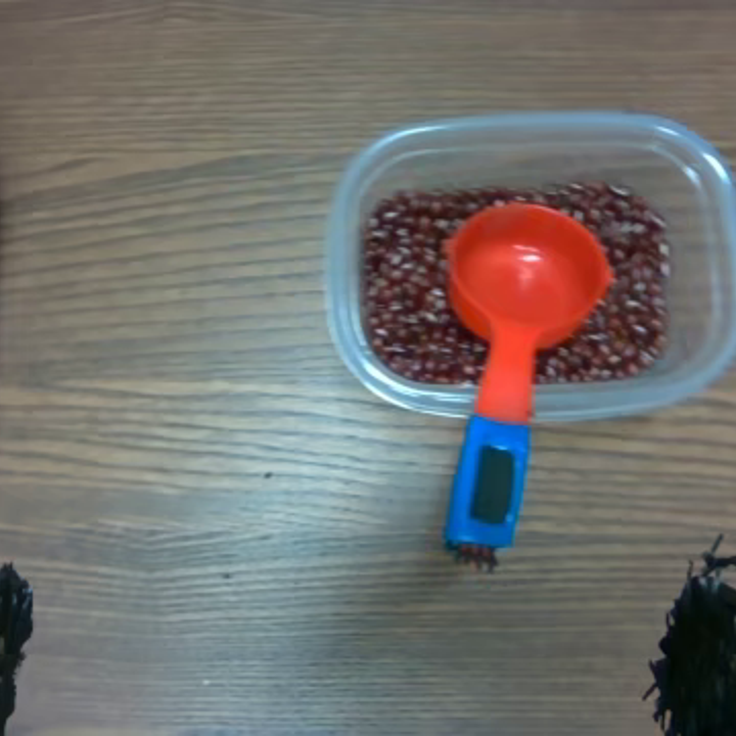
### Determine whether the gripper is lined up with the orange scoop to a tolerance of 3.2 cm. Answer in JSON.
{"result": false}

### Which way, and how far, should the hand shift sideways to be centered on the container seen at (530, 150) (cm)? Answer in JSON. Count right as positive.
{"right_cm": 7.2}

### Homework: in the wrist camera image, how far above or below the gripper axis is the container seen at (530, 150) (cm)? Answer in JSON. Positive means up.
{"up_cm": 3.8}

### Moving forward 16 cm along where it's aimed, does the hand stay short of the orange scoop? Answer in JSON.
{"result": true}

### What's the camera's distance to the container seen at (530, 150) (cm)? Answer in JSON.
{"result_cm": 27.5}

